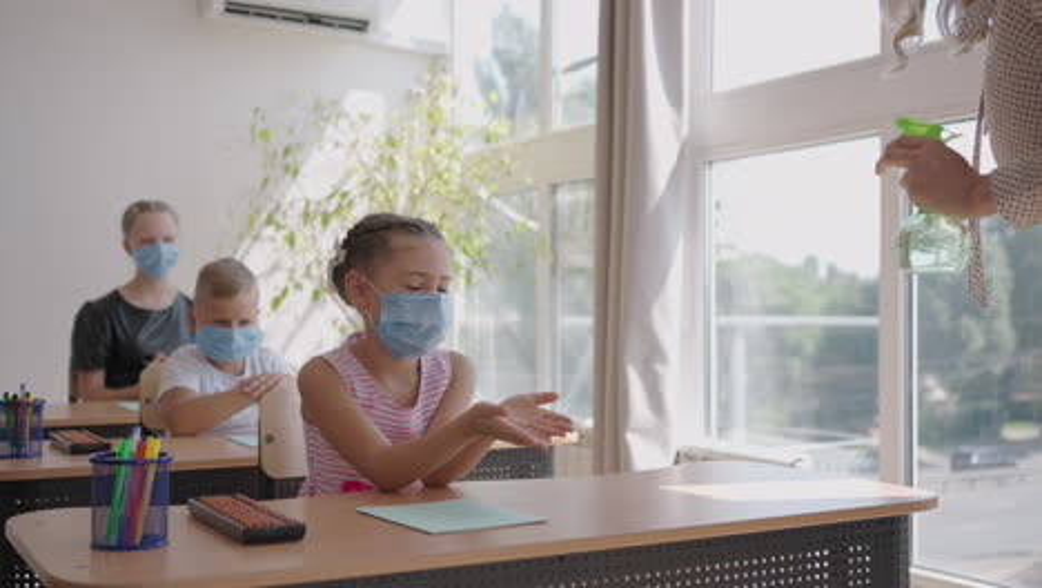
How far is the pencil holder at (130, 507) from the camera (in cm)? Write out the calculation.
Opposite edges: (112, 453), (112, 550)
Actual size: about 15.1 cm
Size in the image = 550 - 453 = 97 px
Focal length: about 1160 px
Depth = focal length * actual size / size in the image = 1160 * 15.1 / 97 = 180.6 cm
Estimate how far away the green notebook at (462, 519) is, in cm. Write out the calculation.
Opposite edges: (356, 508), (545, 521)
Actual size: about 33.8 cm
Size in the image = sqrt((545 - 356)^2 + (521 - 508)^2) = 189 px
Depth = focal length * actual size / size in the image = 1160 * 33.8 / 189 = 207.4 cm
